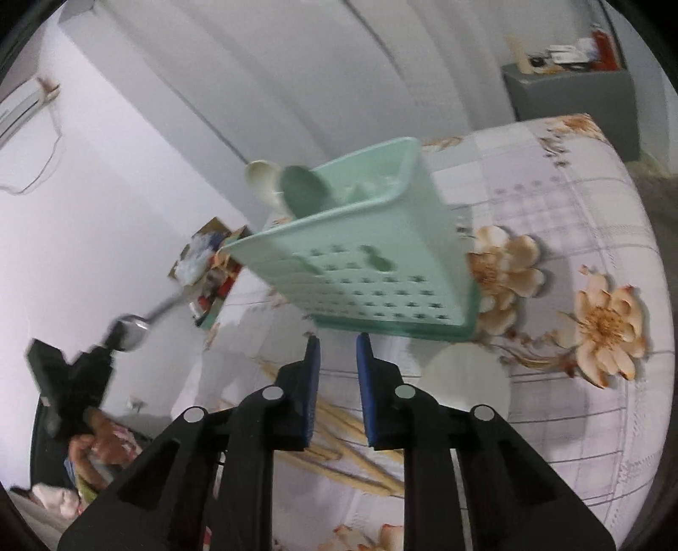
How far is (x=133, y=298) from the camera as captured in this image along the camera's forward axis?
48.94 inches

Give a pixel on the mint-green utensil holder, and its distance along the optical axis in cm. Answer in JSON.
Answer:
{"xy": [373, 263], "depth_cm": 14.9}

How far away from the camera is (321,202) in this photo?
152 mm

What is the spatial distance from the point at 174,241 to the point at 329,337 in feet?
5.425

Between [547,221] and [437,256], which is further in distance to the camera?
[547,221]

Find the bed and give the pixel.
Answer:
[593, 221]

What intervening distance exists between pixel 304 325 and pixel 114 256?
5.165 ft

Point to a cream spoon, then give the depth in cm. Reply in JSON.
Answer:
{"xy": [261, 180], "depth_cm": 23.5}

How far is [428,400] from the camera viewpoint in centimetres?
7.3

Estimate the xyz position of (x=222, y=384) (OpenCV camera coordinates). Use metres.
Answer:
(-0.176, 0.162, 0.355)

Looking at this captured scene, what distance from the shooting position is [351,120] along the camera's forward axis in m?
1.044

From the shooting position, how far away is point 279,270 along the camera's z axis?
21.3cm

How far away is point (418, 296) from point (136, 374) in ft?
5.683

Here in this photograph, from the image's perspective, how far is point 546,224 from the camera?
0.186 metres

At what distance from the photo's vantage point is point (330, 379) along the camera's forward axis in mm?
247

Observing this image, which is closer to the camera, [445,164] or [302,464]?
[302,464]

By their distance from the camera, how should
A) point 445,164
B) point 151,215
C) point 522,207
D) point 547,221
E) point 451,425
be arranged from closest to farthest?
1. point 451,425
2. point 547,221
3. point 522,207
4. point 445,164
5. point 151,215

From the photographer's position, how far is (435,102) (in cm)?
82.5

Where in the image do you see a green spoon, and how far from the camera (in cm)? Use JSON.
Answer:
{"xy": [303, 189], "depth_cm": 14.5}

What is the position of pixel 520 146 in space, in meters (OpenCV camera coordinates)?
(0.256, -0.185, 0.259)

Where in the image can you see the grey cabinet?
(572,93)

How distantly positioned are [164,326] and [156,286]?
25.9cm
